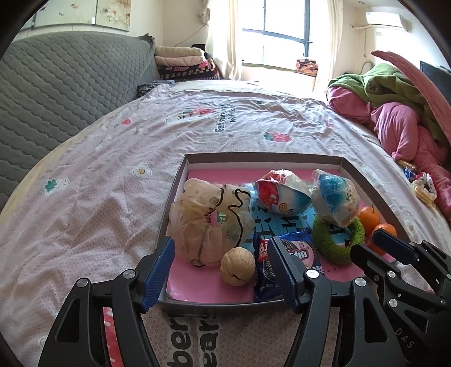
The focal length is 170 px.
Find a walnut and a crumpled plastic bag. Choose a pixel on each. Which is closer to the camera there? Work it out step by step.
Walnut: pixel (238, 267), depth: about 12.8 cm
Crumpled plastic bag: pixel (208, 222), depth: about 15.8 cm
Depths: 12.8 < 15.8
Closer: walnut
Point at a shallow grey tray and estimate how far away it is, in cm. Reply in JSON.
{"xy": [265, 157], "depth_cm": 28.4}
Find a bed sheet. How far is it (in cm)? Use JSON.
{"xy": [112, 197], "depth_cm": 21.3}
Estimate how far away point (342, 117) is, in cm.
67.8
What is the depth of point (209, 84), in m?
1.128
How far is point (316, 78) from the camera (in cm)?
211.7
